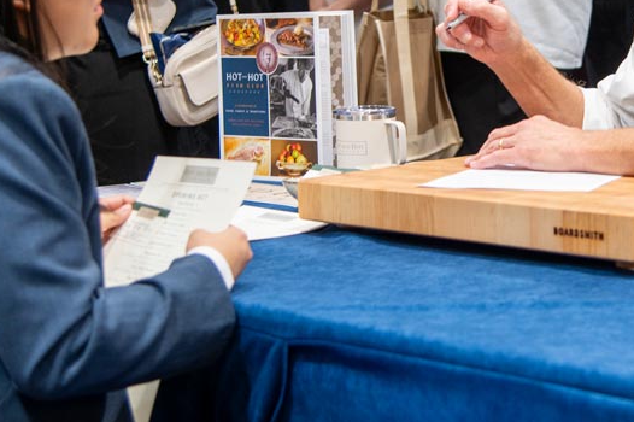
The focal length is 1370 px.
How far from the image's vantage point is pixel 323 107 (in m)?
2.14

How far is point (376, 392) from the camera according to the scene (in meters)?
1.25

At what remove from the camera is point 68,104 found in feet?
3.97

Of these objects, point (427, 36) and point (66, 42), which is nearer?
point (66, 42)

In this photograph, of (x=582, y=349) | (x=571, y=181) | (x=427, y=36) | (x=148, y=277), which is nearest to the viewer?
(x=582, y=349)

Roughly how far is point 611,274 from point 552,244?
7 centimetres

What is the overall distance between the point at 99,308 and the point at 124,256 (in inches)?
14.4

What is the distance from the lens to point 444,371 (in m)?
1.18

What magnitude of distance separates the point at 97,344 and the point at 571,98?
1.18 m

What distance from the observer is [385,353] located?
48.6 inches

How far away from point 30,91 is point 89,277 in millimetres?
166

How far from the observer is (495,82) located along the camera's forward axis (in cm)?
286

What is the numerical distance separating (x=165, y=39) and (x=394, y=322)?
4.62 ft

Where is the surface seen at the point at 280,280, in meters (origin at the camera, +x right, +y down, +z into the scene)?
(-0.04, 0.07, 1.49)

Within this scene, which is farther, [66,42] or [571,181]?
[571,181]

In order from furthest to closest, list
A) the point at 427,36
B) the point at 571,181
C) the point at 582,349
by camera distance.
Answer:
the point at 427,36
the point at 571,181
the point at 582,349

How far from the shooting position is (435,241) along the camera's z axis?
5.37 ft

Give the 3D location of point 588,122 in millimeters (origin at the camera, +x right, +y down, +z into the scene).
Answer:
(434, -141, 2163)

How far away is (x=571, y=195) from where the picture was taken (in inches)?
60.5

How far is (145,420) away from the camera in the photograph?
1.42m

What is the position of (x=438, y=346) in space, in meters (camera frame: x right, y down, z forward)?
(0.10, 0.12, 1.18)

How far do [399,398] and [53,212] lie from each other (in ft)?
1.11
